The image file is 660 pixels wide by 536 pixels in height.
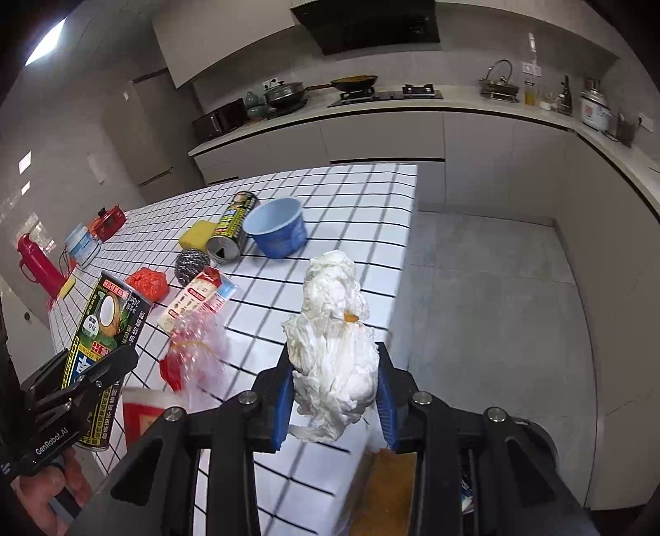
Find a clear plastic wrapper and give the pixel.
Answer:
[198, 355]

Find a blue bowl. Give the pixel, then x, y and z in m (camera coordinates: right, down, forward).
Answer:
[276, 229], at (-0.067, -0.064, 0.293)

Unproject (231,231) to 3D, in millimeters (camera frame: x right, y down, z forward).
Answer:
(-144, -73, 335)

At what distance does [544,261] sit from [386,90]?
1.600 meters

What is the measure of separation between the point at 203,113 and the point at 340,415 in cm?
304.8

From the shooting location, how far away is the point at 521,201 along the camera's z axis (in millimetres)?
1306

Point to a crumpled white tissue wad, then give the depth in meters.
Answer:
[334, 330], 0.087 meters

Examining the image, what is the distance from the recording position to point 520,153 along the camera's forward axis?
1.063 m

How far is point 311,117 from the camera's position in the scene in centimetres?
140.0

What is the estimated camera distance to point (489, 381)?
89.5cm

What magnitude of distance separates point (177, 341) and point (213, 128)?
7.611ft

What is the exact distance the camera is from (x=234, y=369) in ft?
0.776

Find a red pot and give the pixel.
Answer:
(109, 221)

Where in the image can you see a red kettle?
(37, 264)

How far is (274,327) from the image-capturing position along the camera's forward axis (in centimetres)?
26.0

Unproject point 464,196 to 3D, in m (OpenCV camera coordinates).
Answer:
(0.888, -0.590, 1.479)

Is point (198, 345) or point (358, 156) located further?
point (358, 156)

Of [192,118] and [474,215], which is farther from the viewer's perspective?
[192,118]

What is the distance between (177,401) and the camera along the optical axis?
0.187 m

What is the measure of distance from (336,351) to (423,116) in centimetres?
154.7

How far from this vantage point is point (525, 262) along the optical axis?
1211 millimetres

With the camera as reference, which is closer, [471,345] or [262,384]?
[262,384]
